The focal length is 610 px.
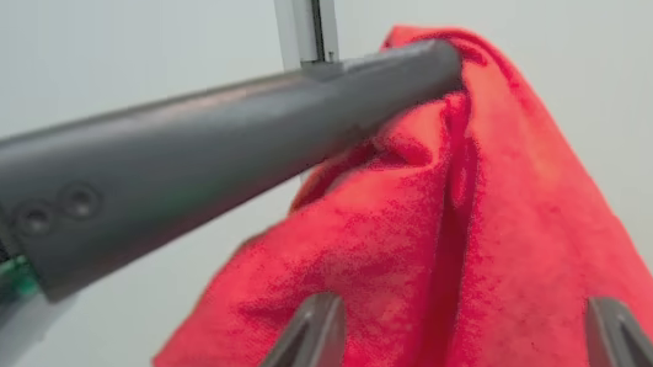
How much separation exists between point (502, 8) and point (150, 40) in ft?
1.169

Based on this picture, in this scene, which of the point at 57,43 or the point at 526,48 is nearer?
the point at 57,43

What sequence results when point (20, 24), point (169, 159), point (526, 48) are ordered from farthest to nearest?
1. point (526, 48)
2. point (20, 24)
3. point (169, 159)

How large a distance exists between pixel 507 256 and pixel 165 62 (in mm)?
583

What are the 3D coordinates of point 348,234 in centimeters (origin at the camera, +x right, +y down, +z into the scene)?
(0.5, 1.0, 12.3)

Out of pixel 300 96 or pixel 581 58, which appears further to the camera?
pixel 581 58

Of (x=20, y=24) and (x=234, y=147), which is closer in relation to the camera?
(x=234, y=147)

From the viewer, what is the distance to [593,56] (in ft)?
1.956

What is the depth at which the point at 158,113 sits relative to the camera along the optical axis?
112mm

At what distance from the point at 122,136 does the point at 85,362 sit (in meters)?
0.600

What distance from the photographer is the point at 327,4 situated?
79.9 centimetres

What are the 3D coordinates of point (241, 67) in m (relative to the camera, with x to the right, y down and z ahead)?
(-0.089, -0.126, 0.718)

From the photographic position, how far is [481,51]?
13.8cm

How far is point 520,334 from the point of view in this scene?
4.62 inches

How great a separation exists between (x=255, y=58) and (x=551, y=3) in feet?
1.088

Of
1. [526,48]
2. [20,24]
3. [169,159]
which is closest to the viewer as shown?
[169,159]

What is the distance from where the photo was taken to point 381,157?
5.22 inches

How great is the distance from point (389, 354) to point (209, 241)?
61.6cm

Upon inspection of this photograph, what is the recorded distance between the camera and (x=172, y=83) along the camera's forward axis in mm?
658

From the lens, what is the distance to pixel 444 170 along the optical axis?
0.127 meters

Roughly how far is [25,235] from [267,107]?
45mm

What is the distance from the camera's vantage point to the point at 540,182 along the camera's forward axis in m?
0.126

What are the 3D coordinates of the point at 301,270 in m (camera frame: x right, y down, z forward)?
(-0.005, 0.017, 0.121)
